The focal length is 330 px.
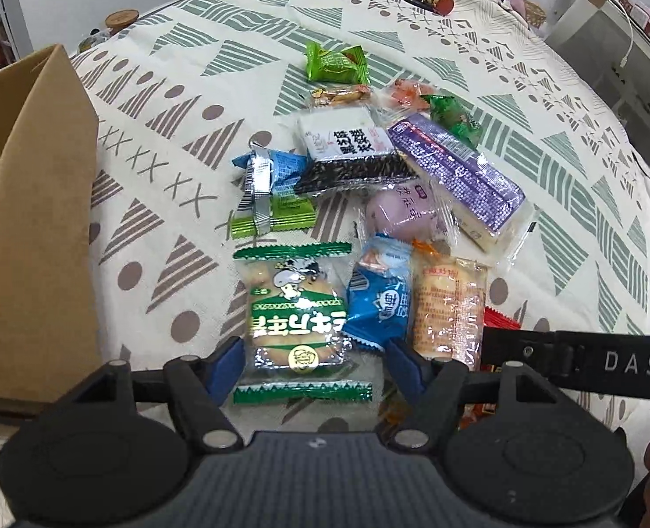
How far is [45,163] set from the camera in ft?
0.341

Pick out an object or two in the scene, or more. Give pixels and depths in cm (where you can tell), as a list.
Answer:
- orange cracker pack (449, 311): 14.7 cm
- blue packet (379, 306): 14.6 cm
- open cardboard box (34, 236)
- patterned bedspread (152, 118): 20.4 cm
- green biscuit packet (295, 320): 14.2 cm
- black-and-white seed pack (346, 149): 18.0 cm

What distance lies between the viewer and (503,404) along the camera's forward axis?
0.219 feet

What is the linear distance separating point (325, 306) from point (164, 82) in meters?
0.232

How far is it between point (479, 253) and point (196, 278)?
0.168 meters

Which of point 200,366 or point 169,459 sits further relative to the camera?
point 200,366

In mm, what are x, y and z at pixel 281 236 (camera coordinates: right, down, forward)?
(-24, -15, 181)

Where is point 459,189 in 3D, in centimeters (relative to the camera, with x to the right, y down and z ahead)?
(8.6, -4.7, 19.1)

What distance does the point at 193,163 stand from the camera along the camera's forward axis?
19.3 centimetres

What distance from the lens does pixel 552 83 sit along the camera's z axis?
37.3 centimetres

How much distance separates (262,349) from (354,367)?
0.043 m

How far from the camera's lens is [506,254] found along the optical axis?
0.192 m

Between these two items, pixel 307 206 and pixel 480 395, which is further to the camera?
pixel 307 206

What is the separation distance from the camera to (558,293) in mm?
191

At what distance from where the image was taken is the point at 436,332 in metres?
0.142

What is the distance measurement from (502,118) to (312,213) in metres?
0.247

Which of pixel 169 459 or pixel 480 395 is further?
pixel 480 395

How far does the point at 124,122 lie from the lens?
202 mm
